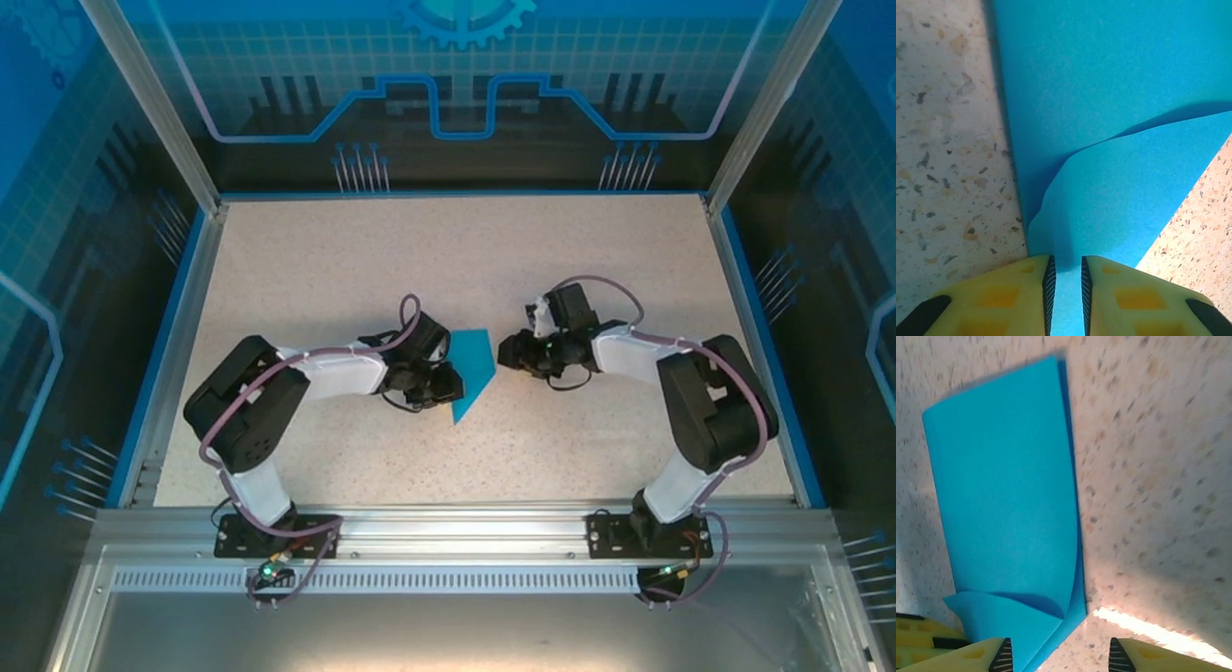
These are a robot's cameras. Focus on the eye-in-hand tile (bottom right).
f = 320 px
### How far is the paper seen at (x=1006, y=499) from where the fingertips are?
It's 3.1 in.

